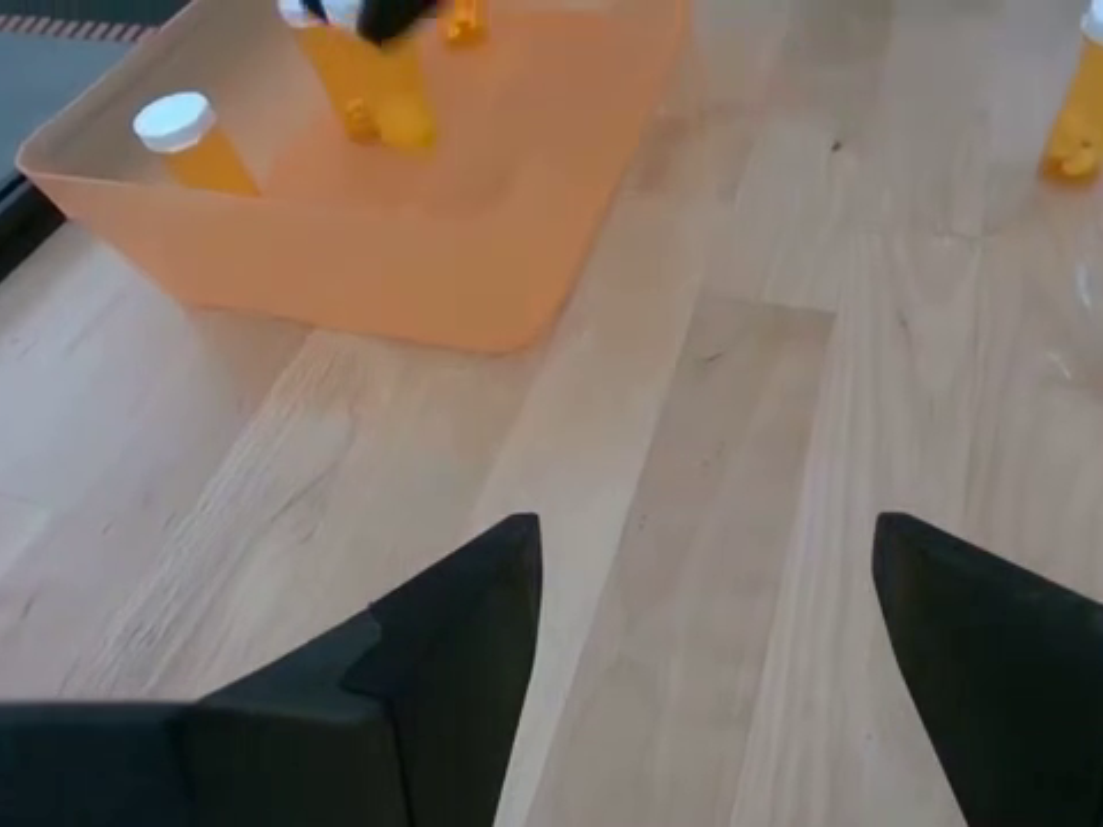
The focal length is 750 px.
| required jaw opening for the white cap at 175,118 | 2.5 cm |
| viewer distance to the white cap at 175,118 | 25.6 cm |
| distant one of the orange medicine bottle at 1085,141, the orange bin at 421,249 | The orange medicine bottle |
| the white cap at 175,118 to the orange bin at 421,249 straight line | 12.1 cm |
